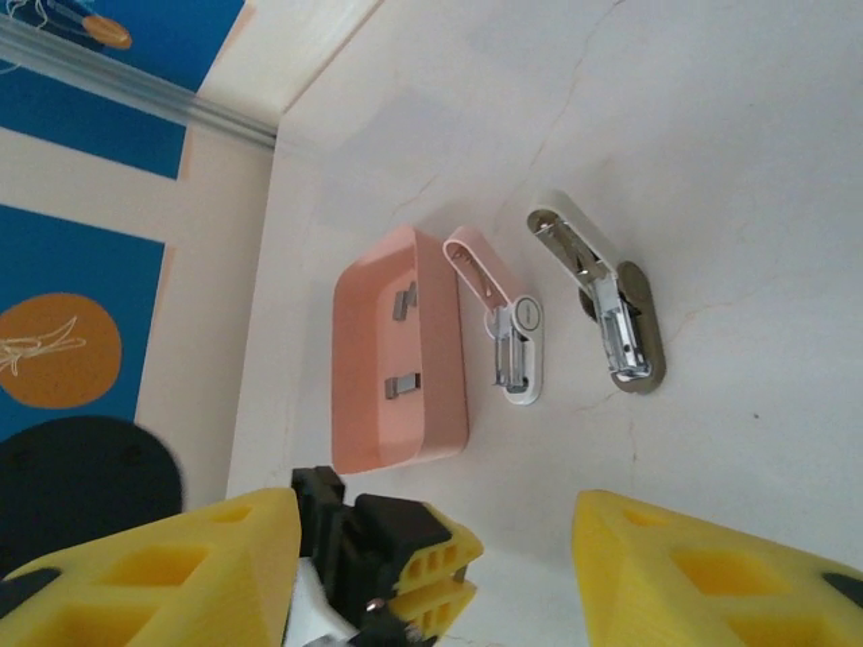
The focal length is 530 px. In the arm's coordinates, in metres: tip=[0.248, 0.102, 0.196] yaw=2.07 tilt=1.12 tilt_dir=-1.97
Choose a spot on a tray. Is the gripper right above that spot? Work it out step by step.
Tray: pixel (445, 405)
Where the gripper would land: (822, 504)
Gap right in the image ≈ -0.201 m
Gap up in the image ≈ 0.062 m
Image right, in the arm's axes = (cos(yaw), sin(yaw)) = (cos(2.07), sin(2.07)) = (-0.479, 0.878)
Image up, in the arm's axes = (-sin(yaw), cos(yaw)) = (-0.878, -0.479)
Move = gap right × image right + gap up × image up = -0.201 × (-0.479, 0.878) + 0.062 × (-0.878, -0.479) = (0.042, -0.206) m
Goal = tip + move = (0.248, 0.102) + (0.042, -0.206) = (0.290, -0.104) m
Distance to move = √(0.042² + (-0.206)²) = 0.210 m
Lined up (within 0.02 m)? 0.210 ≥ 0.02, so no
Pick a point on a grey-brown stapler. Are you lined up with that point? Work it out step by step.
Grey-brown stapler: pixel (614, 310)
Where the gripper would land: (822, 504)
Gap right in the image ≈ -0.066 m
Gap up in the image ≈ 0.092 m
Image right, in the arm's axes = (cos(yaw), sin(yaw)) = (cos(2.07), sin(2.07)) = (-0.479, 0.878)
Image up, in the arm's axes = (-sin(yaw), cos(yaw)) = (-0.878, -0.479)
Move = gap right × image right + gap up × image up = -0.066 × (-0.479, 0.878) + 0.092 × (-0.878, -0.479) = (-0.049, -0.102) m
Goal = tip + move = (0.248, 0.102) + (-0.049, -0.102) = (0.199, 0.000) m
Distance to move = √((-0.049)² + (-0.102)²) = 0.113 m
Lined up (within 0.02 m)? 0.113 ≥ 0.02, so no
